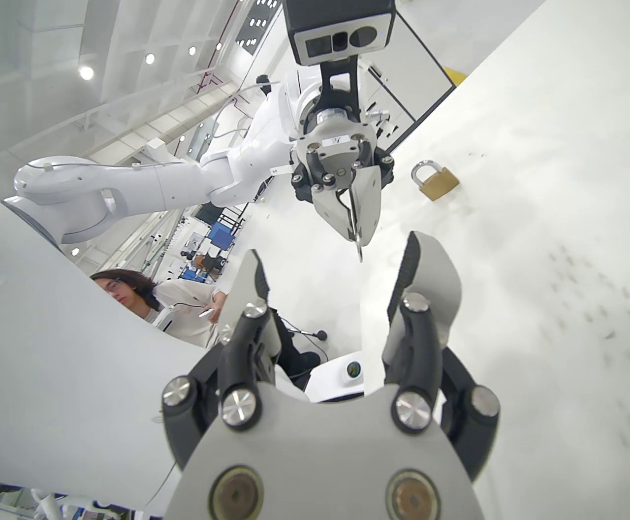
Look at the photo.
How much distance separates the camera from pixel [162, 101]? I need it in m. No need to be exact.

roughly 4.5 meters

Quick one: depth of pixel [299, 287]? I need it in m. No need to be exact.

roughly 2.4 meters

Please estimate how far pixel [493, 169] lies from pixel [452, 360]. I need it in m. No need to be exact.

roughly 0.3 meters

